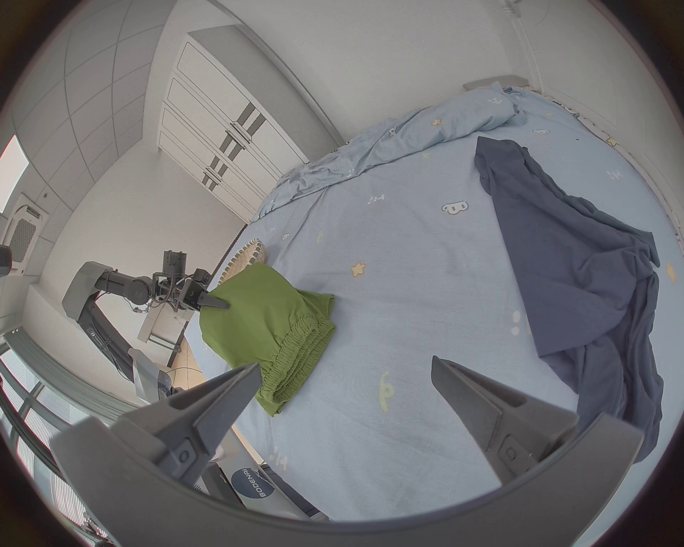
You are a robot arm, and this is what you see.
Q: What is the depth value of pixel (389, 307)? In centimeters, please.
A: 29.3 centimeters.
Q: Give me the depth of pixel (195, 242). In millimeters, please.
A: 2612 millimeters.
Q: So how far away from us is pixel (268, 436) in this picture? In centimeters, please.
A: 26.6 centimeters.
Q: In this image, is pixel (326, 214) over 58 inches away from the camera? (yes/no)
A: No.
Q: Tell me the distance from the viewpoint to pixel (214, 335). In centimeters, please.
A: 30.3 centimeters.
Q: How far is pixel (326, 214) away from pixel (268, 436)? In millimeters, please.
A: 627 millimeters.
